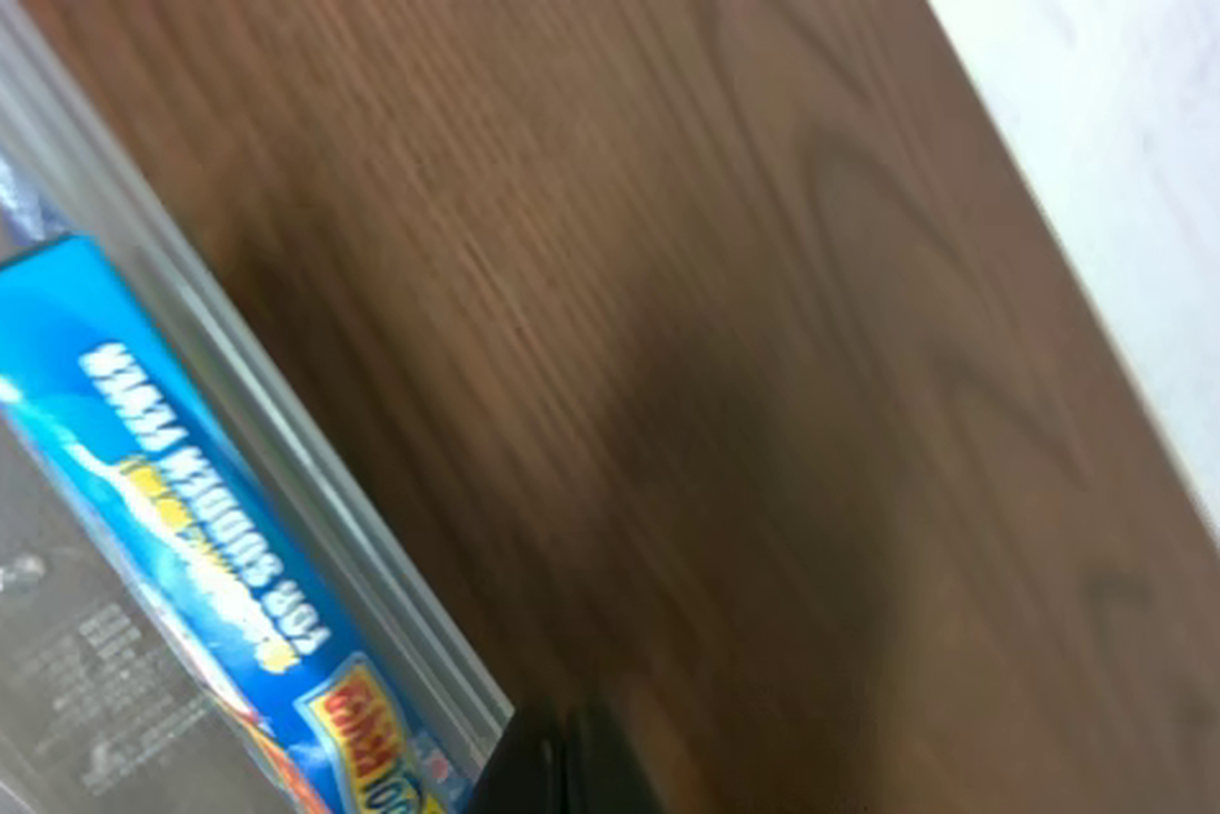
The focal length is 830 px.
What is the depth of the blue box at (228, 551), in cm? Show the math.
Physical size ≈ 2.6 cm
Edges: (149, 613), (277, 515)
Size in the image = √((277 - 149)² + (613 - 515)²) = 161 px
Distance from the camera = focal length × physical size / size in the image = 830 × 2.6 / 161 = 13.4 cm
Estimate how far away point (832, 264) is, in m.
0.329
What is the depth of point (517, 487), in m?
0.267
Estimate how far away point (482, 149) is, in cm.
27.1
